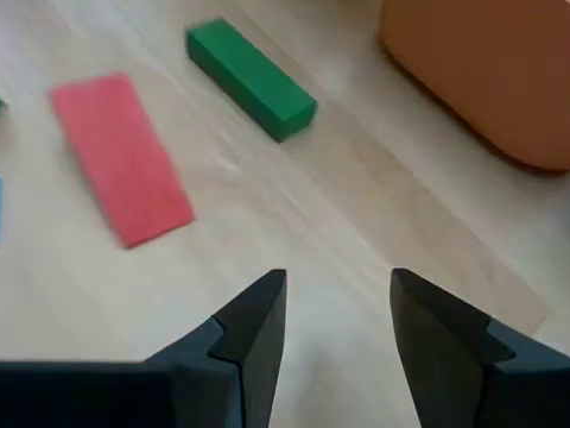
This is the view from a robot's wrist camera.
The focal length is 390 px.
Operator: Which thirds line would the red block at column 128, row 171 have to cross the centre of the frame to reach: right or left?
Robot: right
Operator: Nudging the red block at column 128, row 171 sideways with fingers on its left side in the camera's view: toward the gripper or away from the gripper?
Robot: toward the gripper
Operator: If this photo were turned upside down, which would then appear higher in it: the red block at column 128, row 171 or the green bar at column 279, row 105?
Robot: the red block
